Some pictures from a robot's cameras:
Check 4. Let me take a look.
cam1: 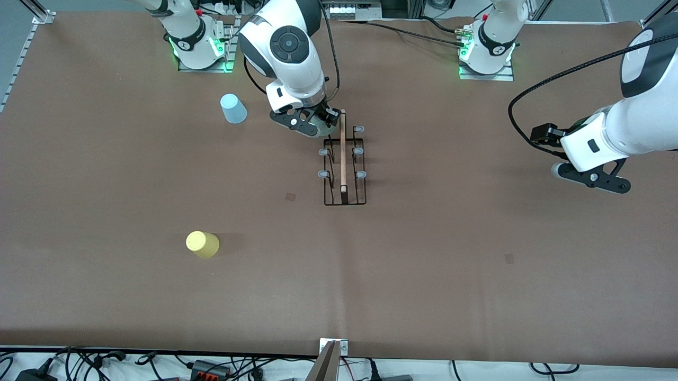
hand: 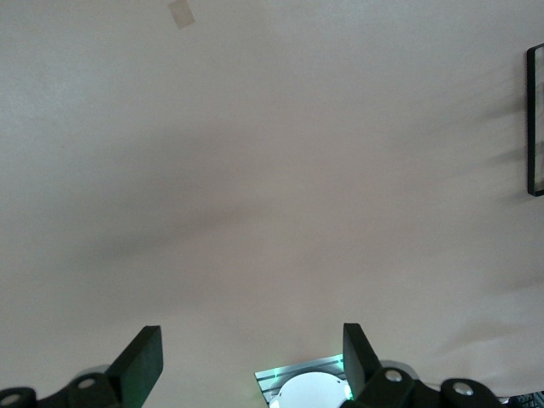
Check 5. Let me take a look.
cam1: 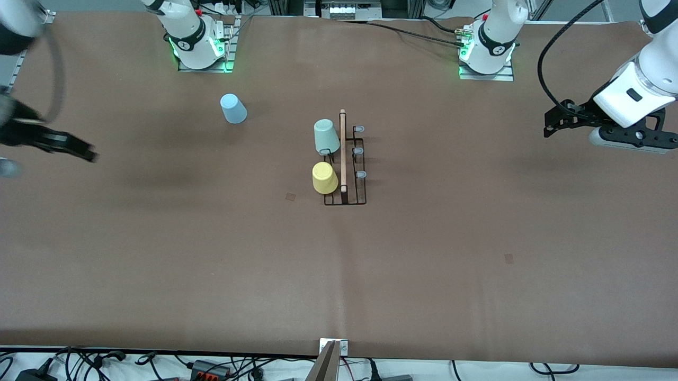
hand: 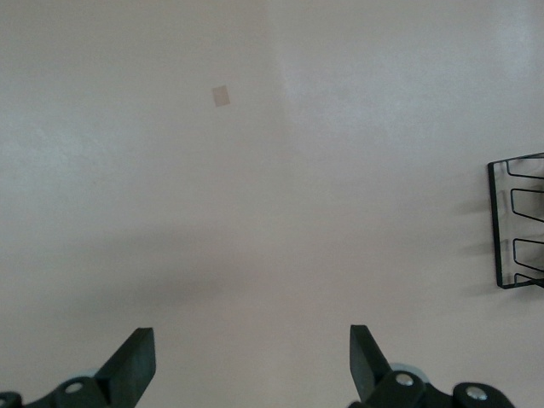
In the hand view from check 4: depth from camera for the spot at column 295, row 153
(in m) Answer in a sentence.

The estimated depth of the spot at column 295, row 153 from the camera is 0.492 meters.

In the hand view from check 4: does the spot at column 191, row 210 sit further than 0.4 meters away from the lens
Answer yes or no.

yes

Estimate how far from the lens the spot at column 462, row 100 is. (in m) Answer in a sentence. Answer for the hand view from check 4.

The spot at column 462, row 100 lies at roughly 0.467 meters from the camera.

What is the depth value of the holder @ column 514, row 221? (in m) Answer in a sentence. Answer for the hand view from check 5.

Seen from the camera, the holder @ column 514, row 221 lies at a depth of 0.567 meters.

